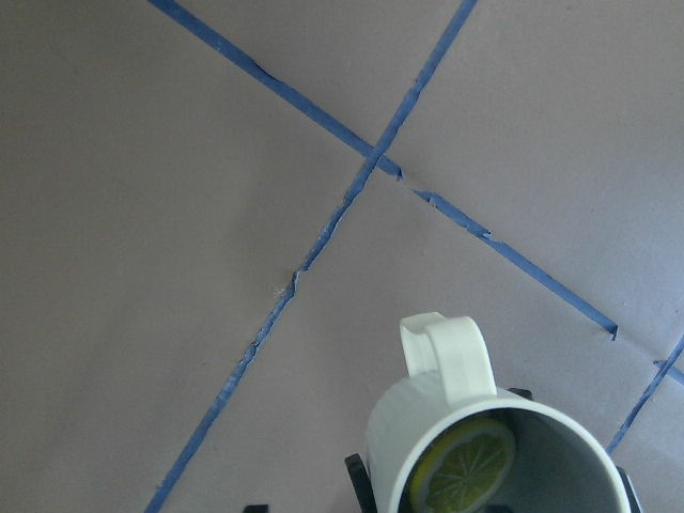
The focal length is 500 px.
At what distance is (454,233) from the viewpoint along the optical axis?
0.41 metres

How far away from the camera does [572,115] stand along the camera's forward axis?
1.375ft

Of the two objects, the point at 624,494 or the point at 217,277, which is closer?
the point at 624,494

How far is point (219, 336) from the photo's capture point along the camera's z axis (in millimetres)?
380

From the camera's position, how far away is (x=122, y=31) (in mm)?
318

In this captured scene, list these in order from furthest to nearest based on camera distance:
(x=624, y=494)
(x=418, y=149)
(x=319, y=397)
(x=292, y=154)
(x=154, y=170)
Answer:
(x=319, y=397) → (x=418, y=149) → (x=292, y=154) → (x=154, y=170) → (x=624, y=494)

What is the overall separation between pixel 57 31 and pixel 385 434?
12.17 inches

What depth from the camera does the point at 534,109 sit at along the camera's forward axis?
1.340ft

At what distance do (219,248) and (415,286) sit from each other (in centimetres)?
16.2

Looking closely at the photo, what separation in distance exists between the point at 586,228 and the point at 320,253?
0.25 m

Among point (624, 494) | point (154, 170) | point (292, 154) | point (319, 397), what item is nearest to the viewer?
point (624, 494)

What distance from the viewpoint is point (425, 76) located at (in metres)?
0.38

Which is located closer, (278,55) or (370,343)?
(278,55)

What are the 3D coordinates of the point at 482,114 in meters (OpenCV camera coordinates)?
(0.112, -0.116, 0.397)

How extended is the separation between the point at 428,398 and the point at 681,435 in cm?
51.8

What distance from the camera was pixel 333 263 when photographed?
0.39 meters

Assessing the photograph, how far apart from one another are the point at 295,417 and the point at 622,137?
0.37 metres

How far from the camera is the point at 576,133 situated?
424 mm

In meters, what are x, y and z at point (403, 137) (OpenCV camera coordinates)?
(0.047, -0.094, 0.384)

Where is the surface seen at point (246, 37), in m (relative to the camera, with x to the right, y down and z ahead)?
(-0.065, -0.151, 0.338)

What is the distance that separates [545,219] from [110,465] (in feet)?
1.33

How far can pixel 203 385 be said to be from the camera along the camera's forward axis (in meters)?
0.38
